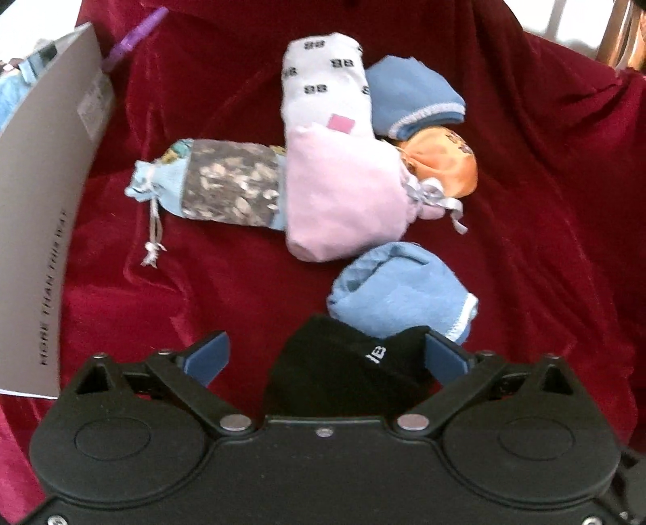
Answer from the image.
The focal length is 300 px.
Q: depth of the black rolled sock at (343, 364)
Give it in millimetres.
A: Somewhere near 126 mm.
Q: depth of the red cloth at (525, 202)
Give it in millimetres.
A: Somewhere near 265 mm.
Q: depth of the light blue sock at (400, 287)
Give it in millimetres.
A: Somewhere near 152 mm.
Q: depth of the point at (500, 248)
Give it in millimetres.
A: Somewhere near 236 mm.
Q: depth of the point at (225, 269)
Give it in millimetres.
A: Somewhere near 191 mm.
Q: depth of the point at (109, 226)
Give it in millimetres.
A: Somewhere near 185 mm.
